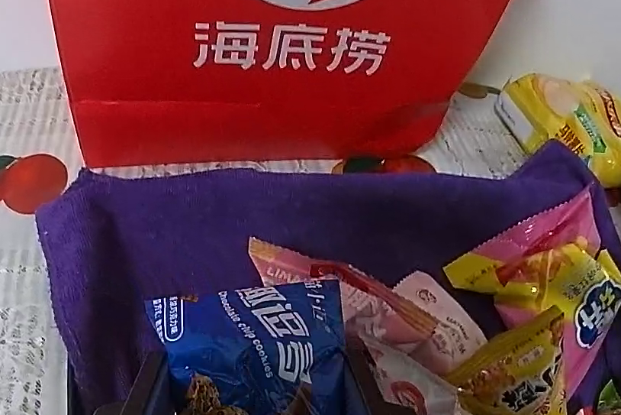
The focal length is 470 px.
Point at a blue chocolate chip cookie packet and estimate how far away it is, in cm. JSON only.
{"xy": [255, 358], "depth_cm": 10.7}
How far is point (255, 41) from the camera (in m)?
0.20
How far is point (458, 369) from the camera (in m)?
0.17
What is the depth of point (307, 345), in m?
0.11
